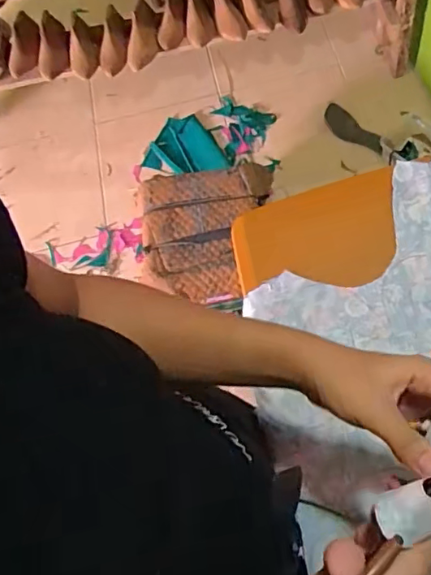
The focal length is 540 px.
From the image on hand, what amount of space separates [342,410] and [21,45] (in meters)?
1.628

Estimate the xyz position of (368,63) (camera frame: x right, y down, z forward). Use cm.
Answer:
(53.1, -78.0, 173.7)

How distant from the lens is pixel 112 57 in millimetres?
1546

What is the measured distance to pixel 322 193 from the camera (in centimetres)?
69.5

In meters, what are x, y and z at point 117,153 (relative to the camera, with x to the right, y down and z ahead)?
(-0.297, -0.435, 1.737)

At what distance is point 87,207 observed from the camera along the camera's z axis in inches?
65.95

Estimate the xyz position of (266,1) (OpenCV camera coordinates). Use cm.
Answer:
(15.3, -84.8, 150.3)

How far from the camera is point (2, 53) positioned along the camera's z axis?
1.598 m

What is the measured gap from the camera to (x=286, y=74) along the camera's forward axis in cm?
164.9

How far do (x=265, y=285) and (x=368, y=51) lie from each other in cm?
141.0

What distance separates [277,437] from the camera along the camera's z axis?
0.579 metres

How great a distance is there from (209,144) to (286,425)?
125.0 centimetres

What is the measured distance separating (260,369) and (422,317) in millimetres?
295

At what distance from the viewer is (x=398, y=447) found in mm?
316

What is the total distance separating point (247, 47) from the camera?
170.6 centimetres

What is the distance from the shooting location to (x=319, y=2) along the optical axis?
1454mm
